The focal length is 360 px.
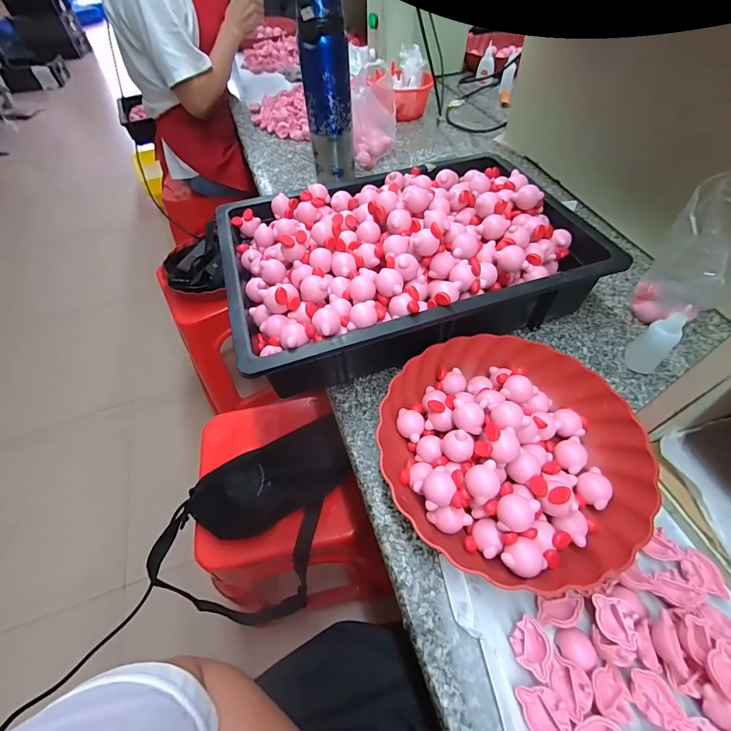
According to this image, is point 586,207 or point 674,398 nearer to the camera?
point 674,398

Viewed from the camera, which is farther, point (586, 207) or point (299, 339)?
point (586, 207)

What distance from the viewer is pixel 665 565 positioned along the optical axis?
0.999 ft

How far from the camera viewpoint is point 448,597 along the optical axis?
0.298 meters

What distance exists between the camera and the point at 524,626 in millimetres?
277

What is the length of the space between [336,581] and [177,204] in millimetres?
1316

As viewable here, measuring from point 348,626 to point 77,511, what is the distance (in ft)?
4.488

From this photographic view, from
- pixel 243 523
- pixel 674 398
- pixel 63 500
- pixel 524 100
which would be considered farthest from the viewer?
pixel 63 500

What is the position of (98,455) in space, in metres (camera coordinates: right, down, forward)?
(-1.029, 0.344, 1.373)

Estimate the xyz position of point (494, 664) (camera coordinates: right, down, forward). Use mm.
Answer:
(97, 226, 269)

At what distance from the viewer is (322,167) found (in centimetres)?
69.7

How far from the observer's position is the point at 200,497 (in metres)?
0.577

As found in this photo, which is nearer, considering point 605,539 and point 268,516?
point 605,539

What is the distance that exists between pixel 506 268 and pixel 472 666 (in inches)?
14.62

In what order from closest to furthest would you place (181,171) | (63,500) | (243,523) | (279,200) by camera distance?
1. (279,200)
2. (243,523)
3. (181,171)
4. (63,500)

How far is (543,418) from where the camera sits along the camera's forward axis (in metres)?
0.359

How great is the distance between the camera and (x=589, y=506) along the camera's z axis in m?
0.328

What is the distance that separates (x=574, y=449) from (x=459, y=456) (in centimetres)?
11.9

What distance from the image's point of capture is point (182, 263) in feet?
3.042

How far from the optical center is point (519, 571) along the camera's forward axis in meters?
0.279

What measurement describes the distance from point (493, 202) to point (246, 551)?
2.002ft

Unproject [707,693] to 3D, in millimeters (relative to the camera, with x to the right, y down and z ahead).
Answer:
(236, 226, 246)

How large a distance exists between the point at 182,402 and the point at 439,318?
132.8 centimetres
